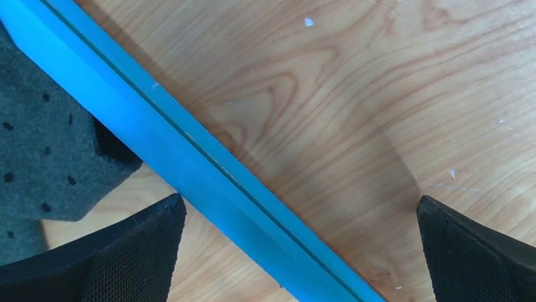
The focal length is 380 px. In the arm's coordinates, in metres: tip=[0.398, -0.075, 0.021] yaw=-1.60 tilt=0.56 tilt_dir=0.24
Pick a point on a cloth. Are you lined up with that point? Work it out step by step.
Cloth: pixel (28, 161)
Where the gripper would land: (306, 189)
Gap right in the image ≈ -0.117 m
Gap up in the image ≈ 0.009 m
Image right, in the arm's axes = (cos(yaw), sin(yaw)) = (cos(-1.60), sin(-1.60)) = (-0.029, -1.000)
Image up, in the arm's axes = (-sin(yaw), cos(yaw)) = (1.000, -0.029)
Move = gap right × image right + gap up × image up = -0.117 × (-0.029, -1.000) + 0.009 × (1.000, -0.029) = (0.012, 0.117) m
Target = tip + move = (0.398, -0.075) + (0.012, 0.117) = (0.410, 0.042) m
Length of the move = √(0.012² + 0.117²) = 0.118 m
Lined up (within 0.02 m)? 0.118 ≥ 0.02, so no
